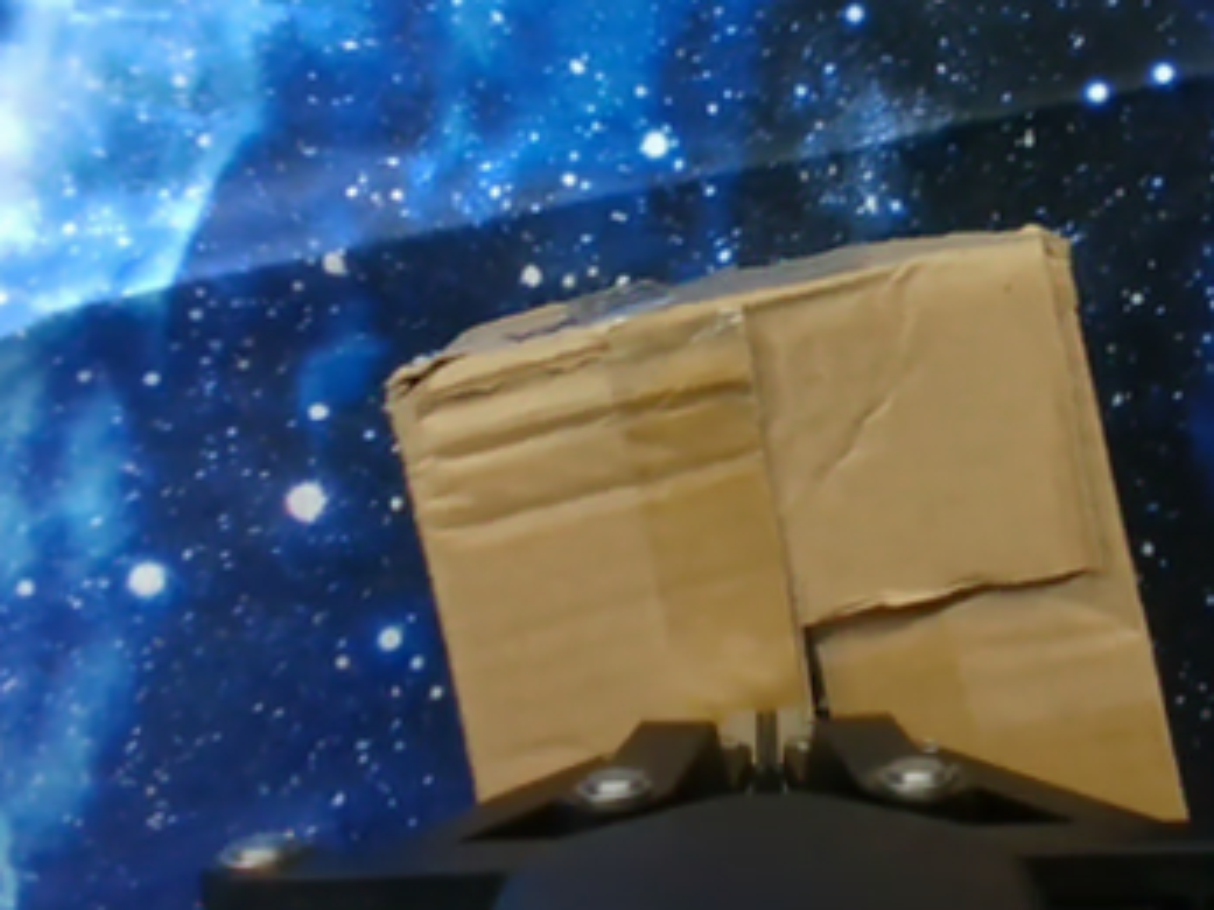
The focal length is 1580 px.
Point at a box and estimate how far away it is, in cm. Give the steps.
Location: (764, 495)
Edge pixels: (450, 644), (1116, 511)
Size in the image = √((1116 − 450)² + (644 − 511)²) = 679 px
Actual size ≈ 10.7 cm
Distance from the camera = focal length × actual size ÷ size in the image = 1580 × 10.7 ÷ 679 = 24.9 cm
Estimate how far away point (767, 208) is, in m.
0.388
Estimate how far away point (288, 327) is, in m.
0.371
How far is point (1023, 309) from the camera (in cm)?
25.1
